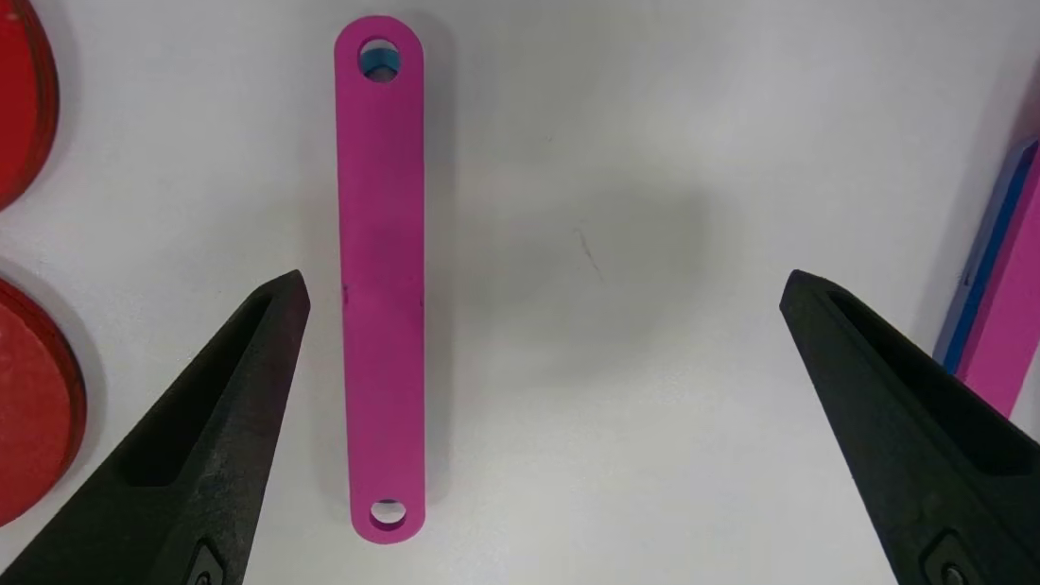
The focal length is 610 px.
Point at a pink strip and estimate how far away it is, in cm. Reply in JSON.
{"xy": [380, 107], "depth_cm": 13.7}
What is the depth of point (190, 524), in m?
0.073
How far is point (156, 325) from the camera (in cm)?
15.2
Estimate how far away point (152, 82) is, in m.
0.139
